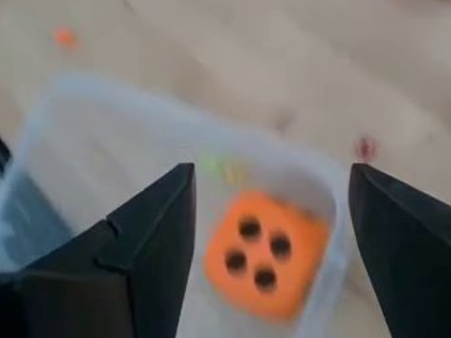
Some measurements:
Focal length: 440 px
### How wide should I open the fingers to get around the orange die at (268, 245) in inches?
About 3.0 inches across.

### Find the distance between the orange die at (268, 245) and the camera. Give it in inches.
About 12.2 inches.

